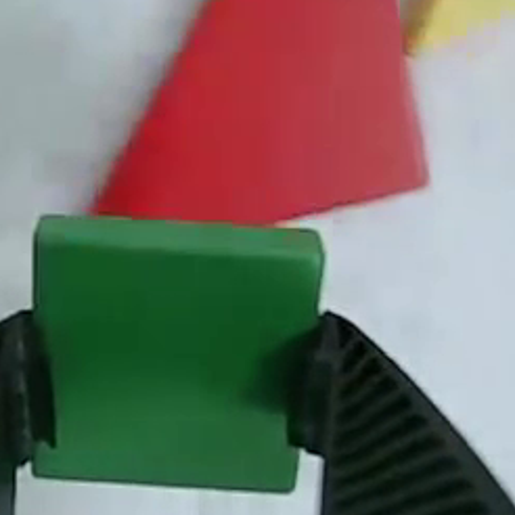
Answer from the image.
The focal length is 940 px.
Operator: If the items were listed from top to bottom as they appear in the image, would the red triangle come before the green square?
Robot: yes
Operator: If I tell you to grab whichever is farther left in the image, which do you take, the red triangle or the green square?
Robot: the green square
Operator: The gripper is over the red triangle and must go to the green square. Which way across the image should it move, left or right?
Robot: left
